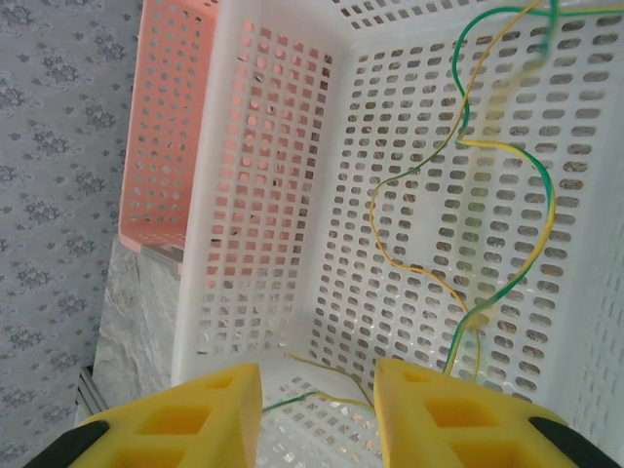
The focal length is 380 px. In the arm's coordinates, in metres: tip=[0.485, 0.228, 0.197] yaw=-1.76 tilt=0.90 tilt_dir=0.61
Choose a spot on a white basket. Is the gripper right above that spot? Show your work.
White basket: pixel (330, 90)
Where the gripper would land: (515, 321)
Offset right in the picture: about -0.113 m
Offset up in the picture: about 0.176 m
Picture right, in the arm's axes = (cos(yaw), sin(yaw)) = (cos(-1.76), sin(-1.76)) = (-0.188, -0.982)
Picture up, in the arm's axes = (-sin(yaw), cos(yaw)) = (0.982, -0.188)
Move = offset right * picture right + offset up * picture up = -0.113 * (-0.188, -0.982) + 0.176 * (0.982, -0.188) = (0.194, 0.078) m
New position = tip + move = (0.485, 0.228) + (0.194, 0.078) = (0.679, 0.306) m
Length of the move = sqrt(0.194^2 + 0.078^2) = 0.209 m
Lined up (within 0.02 m)? 0.209 >= 0.02, so no
